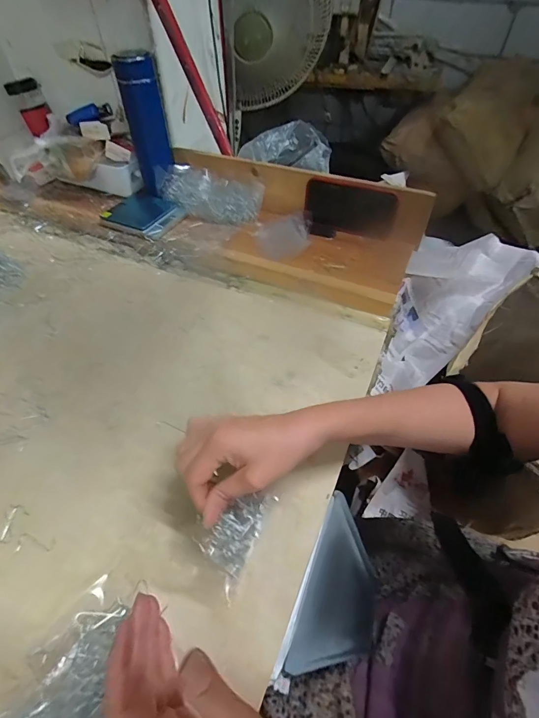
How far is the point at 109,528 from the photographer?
33.0 cm

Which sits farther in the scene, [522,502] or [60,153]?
[60,153]

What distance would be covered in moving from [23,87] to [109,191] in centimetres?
22.6

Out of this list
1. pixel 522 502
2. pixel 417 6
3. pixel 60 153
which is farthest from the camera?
pixel 417 6

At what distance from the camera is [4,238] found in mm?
625

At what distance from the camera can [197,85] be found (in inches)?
22.98

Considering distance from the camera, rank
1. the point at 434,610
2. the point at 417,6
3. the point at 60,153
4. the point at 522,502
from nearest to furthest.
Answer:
1. the point at 434,610
2. the point at 522,502
3. the point at 60,153
4. the point at 417,6

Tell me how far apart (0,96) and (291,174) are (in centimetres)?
55.4

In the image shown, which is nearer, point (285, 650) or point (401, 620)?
point (285, 650)

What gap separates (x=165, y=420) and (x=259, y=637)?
21.9 cm

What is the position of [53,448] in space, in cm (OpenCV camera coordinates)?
(-22.4, 9.3, 38.1)

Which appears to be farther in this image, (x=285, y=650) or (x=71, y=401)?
(x=71, y=401)

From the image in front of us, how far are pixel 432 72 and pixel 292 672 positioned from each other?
181.2 cm

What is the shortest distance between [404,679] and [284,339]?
0.39 m

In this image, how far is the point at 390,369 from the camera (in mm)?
670

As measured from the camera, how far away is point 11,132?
704mm

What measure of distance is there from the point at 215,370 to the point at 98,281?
0.25 meters

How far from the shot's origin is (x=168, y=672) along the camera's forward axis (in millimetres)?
239

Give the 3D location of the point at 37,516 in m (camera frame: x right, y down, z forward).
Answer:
(-0.214, 0.145, 0.339)

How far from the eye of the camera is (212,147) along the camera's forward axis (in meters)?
0.71

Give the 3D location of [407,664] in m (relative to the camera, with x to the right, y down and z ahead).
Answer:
(0.144, 0.321, 0.385)

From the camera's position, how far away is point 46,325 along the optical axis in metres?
0.50

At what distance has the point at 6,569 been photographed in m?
0.31
